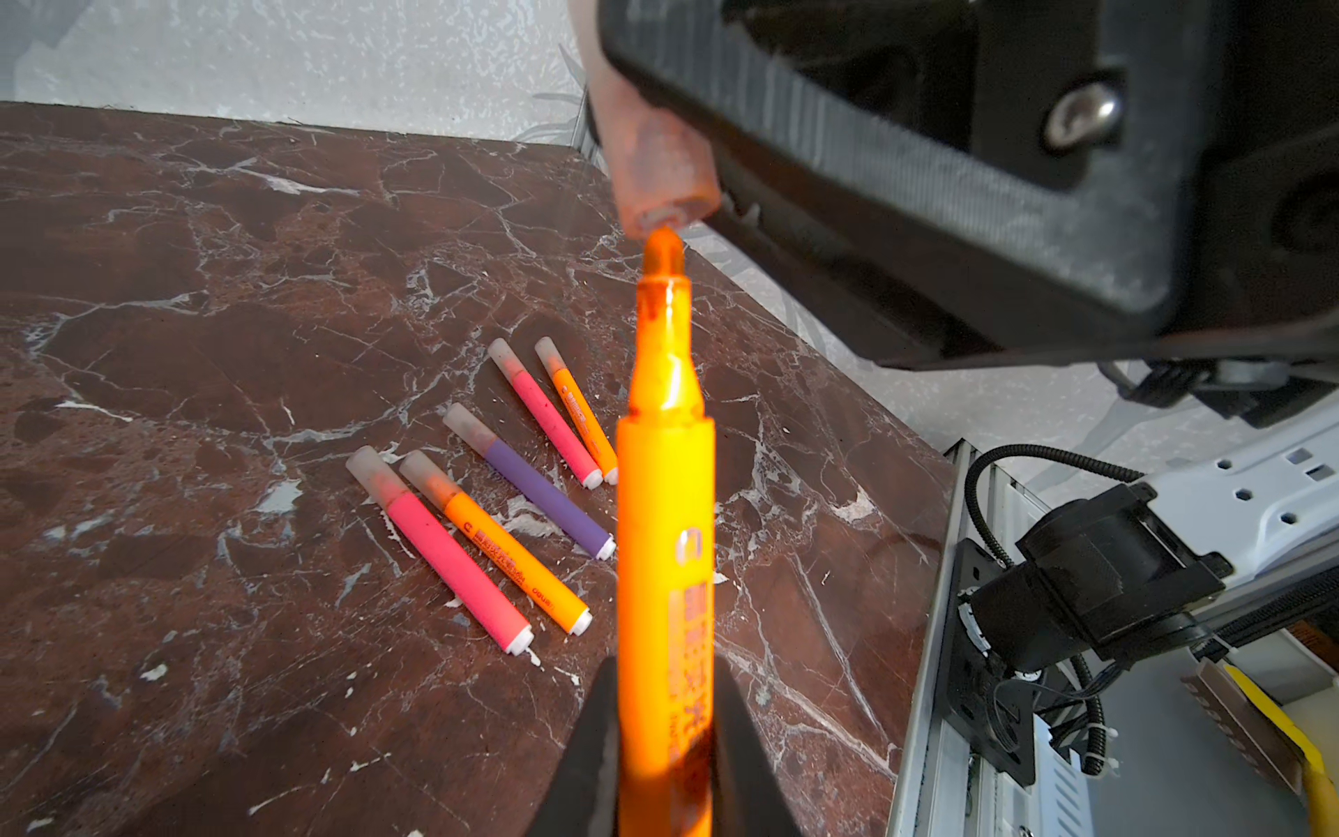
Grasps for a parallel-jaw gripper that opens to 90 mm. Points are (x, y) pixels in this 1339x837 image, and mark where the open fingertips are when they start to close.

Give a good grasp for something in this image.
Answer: [[508, 520], [559, 472]]

